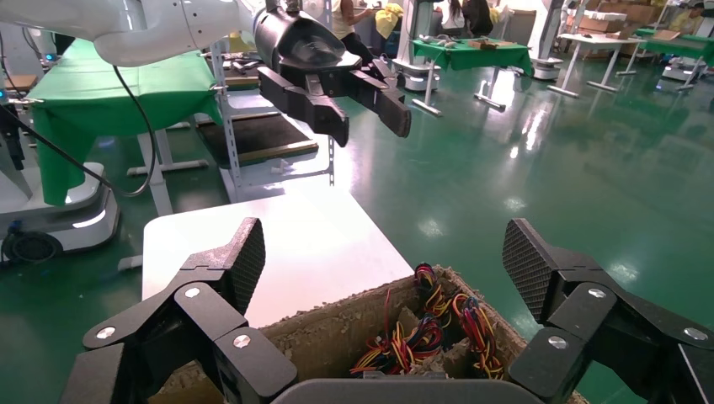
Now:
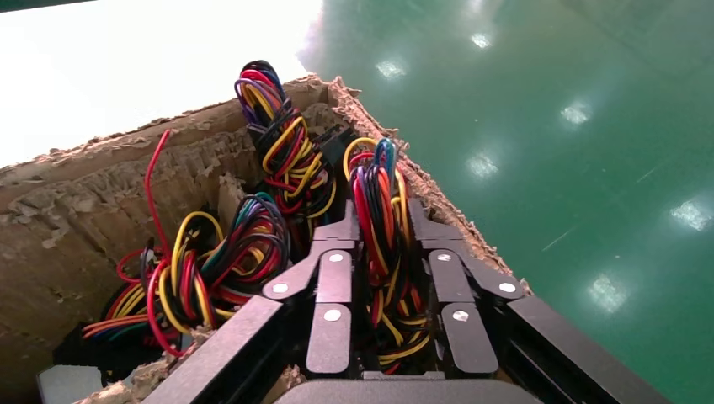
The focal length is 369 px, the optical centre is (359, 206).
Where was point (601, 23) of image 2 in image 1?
[618, 191]
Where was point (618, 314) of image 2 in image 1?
out of view
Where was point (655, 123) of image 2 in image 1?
[689, 275]
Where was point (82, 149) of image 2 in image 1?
[362, 295]
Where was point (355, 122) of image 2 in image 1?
[460, 286]
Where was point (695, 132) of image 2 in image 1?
out of view
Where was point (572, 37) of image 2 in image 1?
[593, 202]
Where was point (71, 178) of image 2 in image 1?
[357, 306]
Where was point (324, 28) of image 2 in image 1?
[385, 201]
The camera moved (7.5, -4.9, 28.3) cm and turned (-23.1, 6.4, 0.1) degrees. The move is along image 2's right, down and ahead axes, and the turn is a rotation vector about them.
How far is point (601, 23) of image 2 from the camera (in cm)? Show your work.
Match in image 1: (618, 191)
Lens distortion: small
Corrected for the turn = (618, 191) rotated by (23.1, -6.4, -0.1) degrees = (582, 37)
Parallax in x = 582 − 601 = -19 px
Pixels from centre = 582 − 359 = 223 px
Depth = (focal length × move right − pixels from centre × move ahead) ÷ parallax = (369 × 7.5 − 223 × 28.3) ÷ (-19) = (2767.5 − 6310.9) ÷ (-19) = -3543.4 ÷ (-19) = 186.5 cm
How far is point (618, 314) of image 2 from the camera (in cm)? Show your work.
Match in image 1: out of view, so can't triangulate
Depth ≈ 103.4 cm
